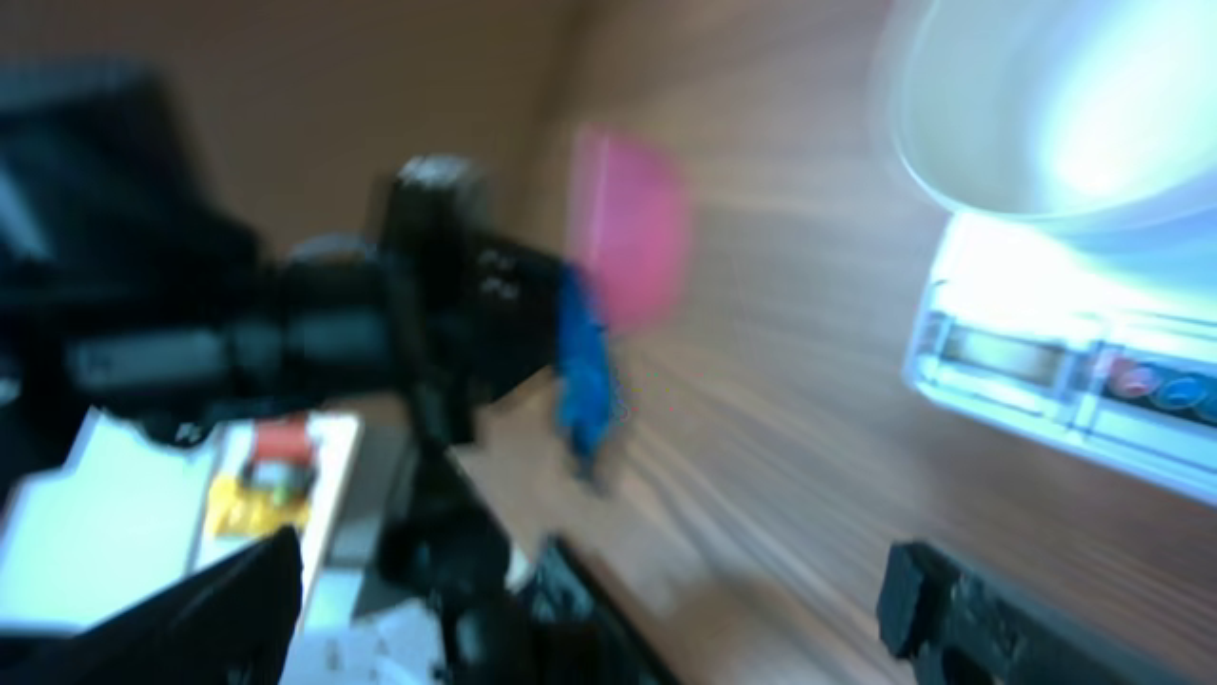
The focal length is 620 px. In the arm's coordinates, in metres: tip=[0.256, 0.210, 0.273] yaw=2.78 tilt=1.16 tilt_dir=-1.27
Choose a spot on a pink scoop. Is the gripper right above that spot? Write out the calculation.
Pink scoop: at (632, 293)
Spot straight below the gripper: (1169, 586)
Error right in the picture ≈ -0.064 m
Error up in the picture ≈ 0.090 m
Picture right, in the arm's axes = (cos(yaw), sin(yaw)) = (cos(2.78), sin(2.78)) = (-0.935, 0.354)
Picture up, in the arm's axes = (-sin(yaw), cos(yaw)) = (-0.354, -0.935)
Move = error right · picture right + error up · picture up = -0.064 · (-0.935, 0.354) + 0.090 · (-0.354, -0.935) = (0.028, -0.107) m
Target = tip + move = (0.256, 0.210) + (0.028, -0.107) = (0.284, 0.103) m
Length of the move = √(0.028² + (-0.107)²) = 0.111 m
Lined up (within 0.02 m)? 0.111 ≥ 0.02, so no
